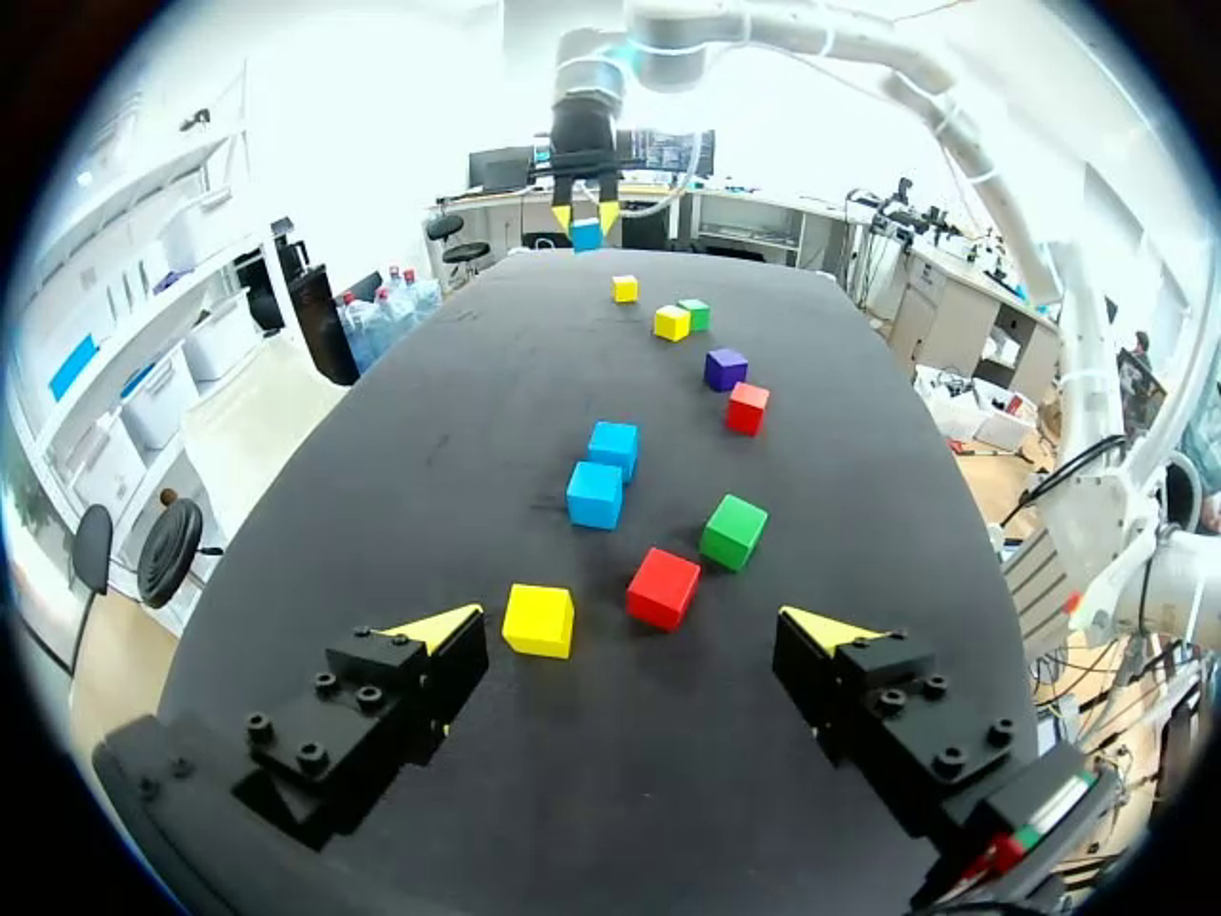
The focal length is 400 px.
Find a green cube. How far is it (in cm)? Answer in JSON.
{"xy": [735, 525], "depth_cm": 23.2}
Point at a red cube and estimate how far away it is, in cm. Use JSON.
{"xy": [662, 586], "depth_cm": 20.5}
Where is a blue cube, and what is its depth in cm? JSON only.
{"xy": [596, 487], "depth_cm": 25.3}
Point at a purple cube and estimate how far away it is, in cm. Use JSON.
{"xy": [722, 363], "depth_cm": 36.3}
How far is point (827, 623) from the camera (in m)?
0.090
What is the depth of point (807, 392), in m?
0.387
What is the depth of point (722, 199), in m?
2.334
